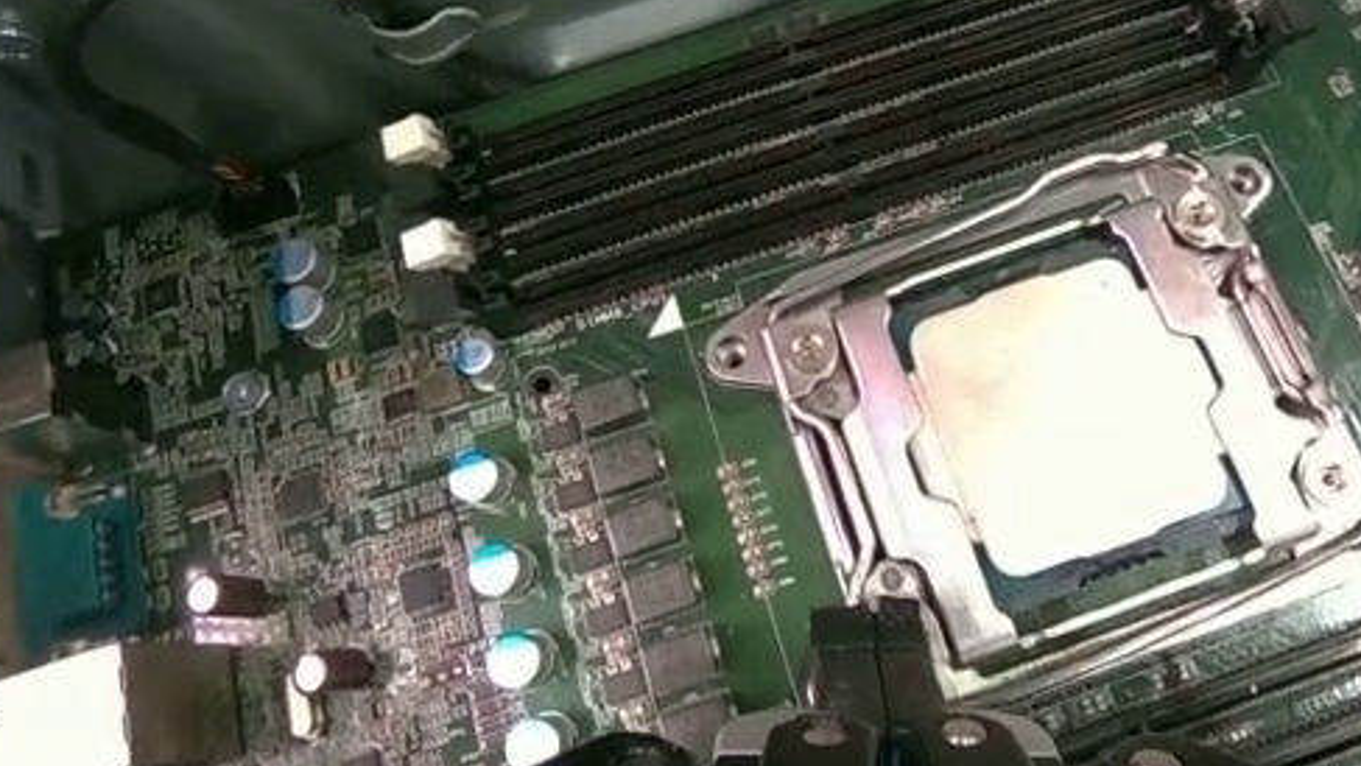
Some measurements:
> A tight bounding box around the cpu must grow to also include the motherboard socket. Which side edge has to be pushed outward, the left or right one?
Left.
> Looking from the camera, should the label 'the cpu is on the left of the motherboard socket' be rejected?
Yes.
